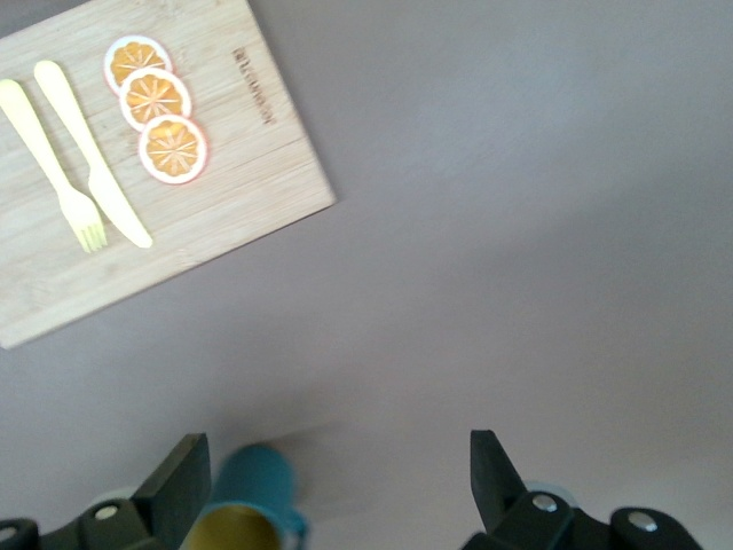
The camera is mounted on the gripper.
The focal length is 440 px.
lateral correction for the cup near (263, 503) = left
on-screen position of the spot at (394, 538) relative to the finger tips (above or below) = below
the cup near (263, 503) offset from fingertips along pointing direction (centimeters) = 15.8
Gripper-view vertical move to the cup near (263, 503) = down
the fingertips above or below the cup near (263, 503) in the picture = above
